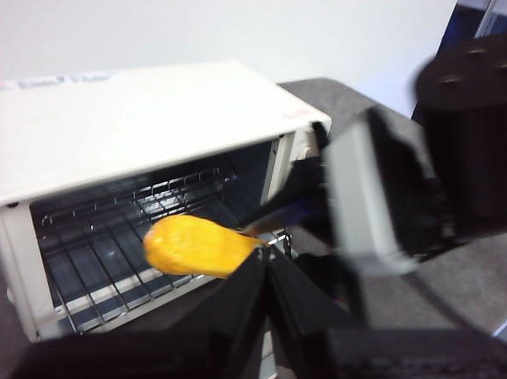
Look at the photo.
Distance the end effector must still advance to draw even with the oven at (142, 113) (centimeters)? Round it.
29 cm from the fingertips.
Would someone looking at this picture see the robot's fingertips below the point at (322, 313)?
No.
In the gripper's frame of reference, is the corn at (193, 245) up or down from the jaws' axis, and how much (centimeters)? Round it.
The gripper should go 3 cm down.
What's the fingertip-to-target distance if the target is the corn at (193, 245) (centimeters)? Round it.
Distance is 9 cm.
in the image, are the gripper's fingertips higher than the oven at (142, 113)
No.
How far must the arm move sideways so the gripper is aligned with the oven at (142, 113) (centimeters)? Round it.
Just about 13 cm to the left.
